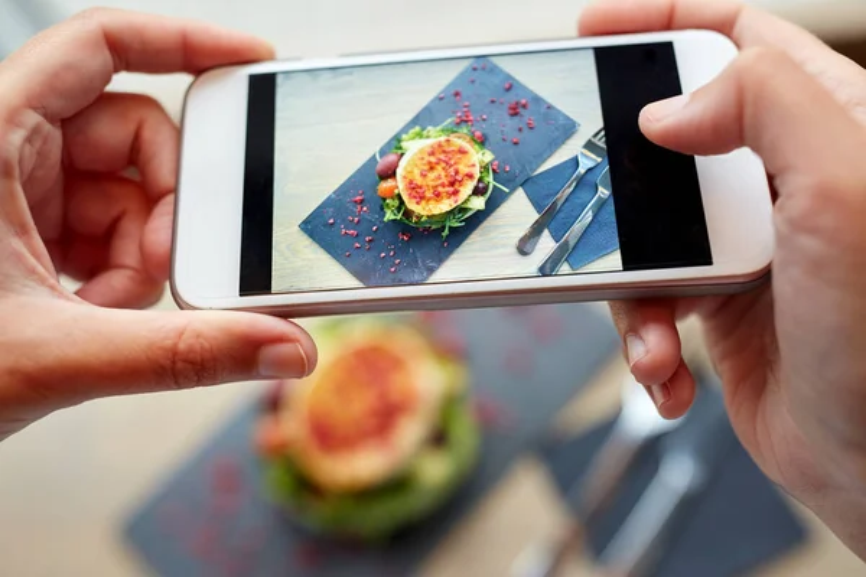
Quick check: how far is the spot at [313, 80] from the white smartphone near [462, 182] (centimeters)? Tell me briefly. 4.2 cm
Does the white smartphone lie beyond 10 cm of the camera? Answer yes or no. yes
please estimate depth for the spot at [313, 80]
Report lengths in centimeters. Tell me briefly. About 27.2 cm.
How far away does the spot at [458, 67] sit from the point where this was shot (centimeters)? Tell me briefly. Somewhere near 27.3 cm.
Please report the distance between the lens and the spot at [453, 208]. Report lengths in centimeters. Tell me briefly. Looks like 25.6 cm.
